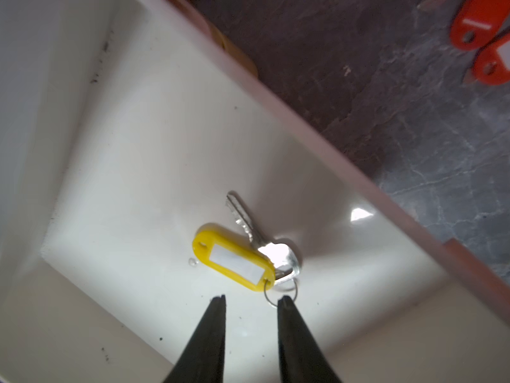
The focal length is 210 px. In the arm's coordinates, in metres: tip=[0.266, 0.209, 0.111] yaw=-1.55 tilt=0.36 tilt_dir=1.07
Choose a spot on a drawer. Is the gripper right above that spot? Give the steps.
Drawer: pixel (131, 138)
Where the gripper would land: (263, 274)
Error right in the image ≈ -0.070 m
Error up in the image ≈ 0.066 m
Image right, in the arm's axes = (cos(yaw), sin(yaw)) = (cos(-1.55), sin(-1.55)) = (0.021, -1.000)
Image up, in the arm's axes = (-sin(yaw), cos(yaw)) = (1.000, 0.021)
Move = error right × image right + error up × image up = -0.070 × (0.021, -1.000) + 0.066 × (1.000, 0.021) = (0.065, 0.071) m
Target = tip + move = (0.266, 0.209) + (0.065, 0.071) = (0.331, 0.280) m
Distance to move = √(0.065² + 0.071²) = 0.096 m
Lined up (within 0.02 m)? 0.096 ≥ 0.02, so no
